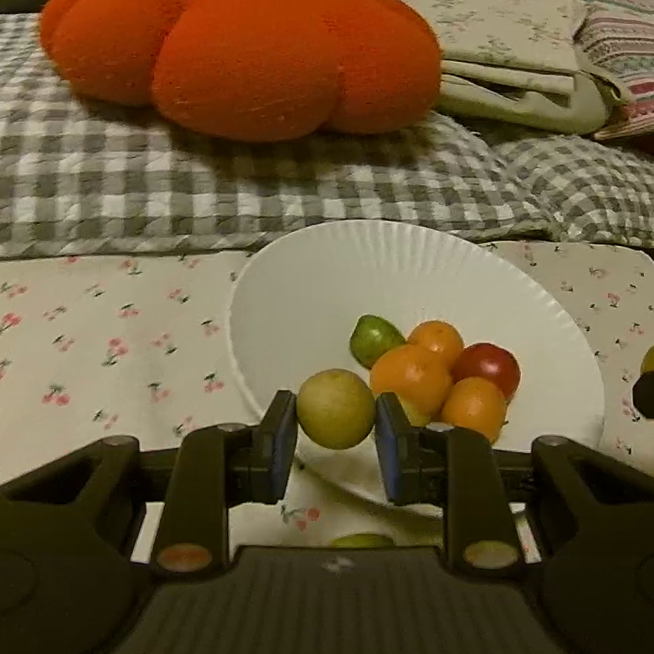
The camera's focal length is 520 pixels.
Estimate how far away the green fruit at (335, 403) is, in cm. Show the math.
Real size ~ 2.4 cm
Edge pixels: (335, 369), (335, 449)
Size in pixels = 449 - 369 = 80 px
Depth = focal length * real size / size in pixels = 520 * 2.4 / 80 = 15.6 cm
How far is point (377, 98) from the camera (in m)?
0.366
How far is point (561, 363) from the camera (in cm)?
29.2
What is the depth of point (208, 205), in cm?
34.4
